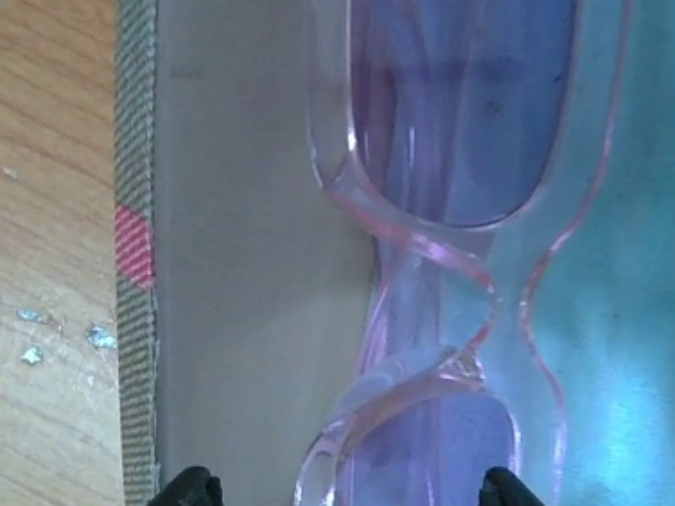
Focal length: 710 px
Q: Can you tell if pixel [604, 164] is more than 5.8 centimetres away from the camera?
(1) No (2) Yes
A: 2
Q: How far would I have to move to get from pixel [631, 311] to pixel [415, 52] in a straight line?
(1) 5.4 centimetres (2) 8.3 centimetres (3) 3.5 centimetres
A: 1
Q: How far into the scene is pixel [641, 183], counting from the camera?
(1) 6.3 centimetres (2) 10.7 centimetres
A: 2
